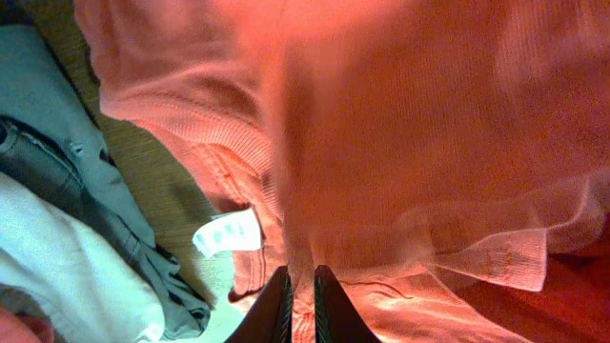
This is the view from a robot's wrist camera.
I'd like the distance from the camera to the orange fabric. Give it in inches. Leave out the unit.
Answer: 4.7
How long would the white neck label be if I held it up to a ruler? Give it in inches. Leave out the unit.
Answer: 1.5
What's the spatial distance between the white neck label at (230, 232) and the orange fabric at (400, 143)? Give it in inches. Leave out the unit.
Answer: 4.2
